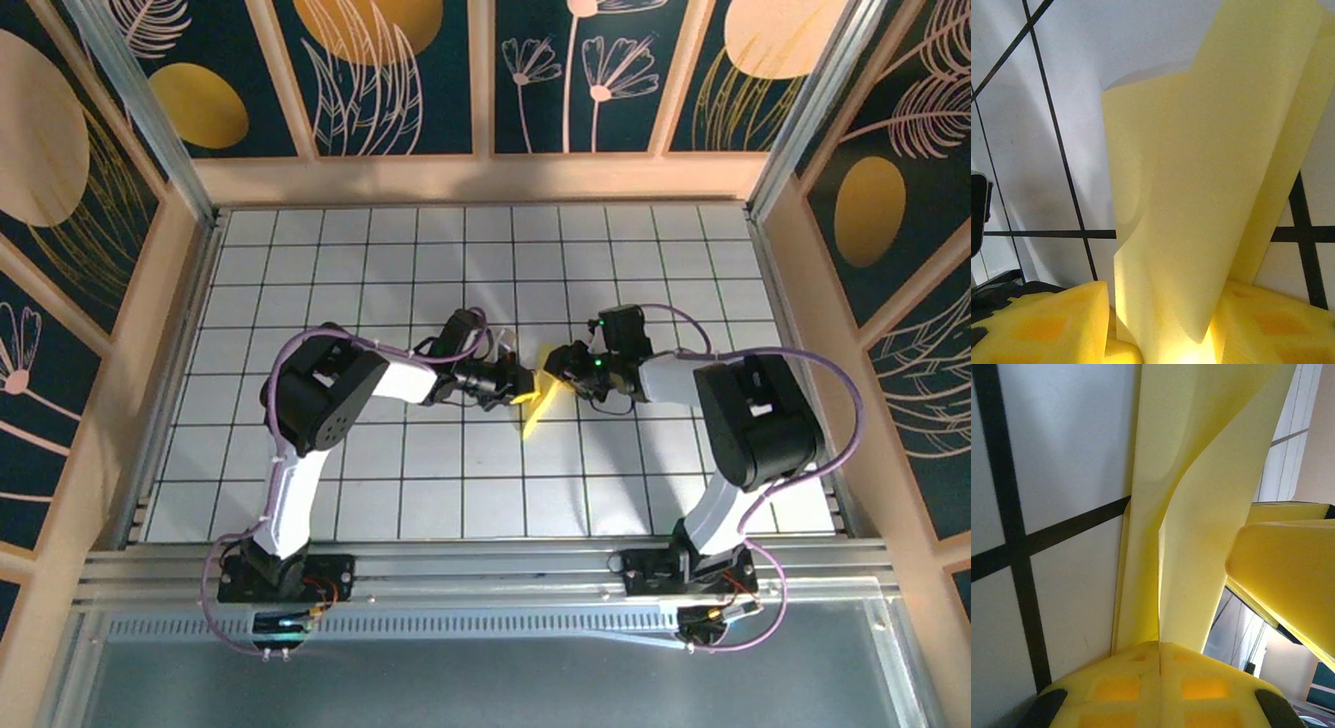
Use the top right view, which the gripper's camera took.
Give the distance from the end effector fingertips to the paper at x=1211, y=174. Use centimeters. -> It measures 4.3 cm.
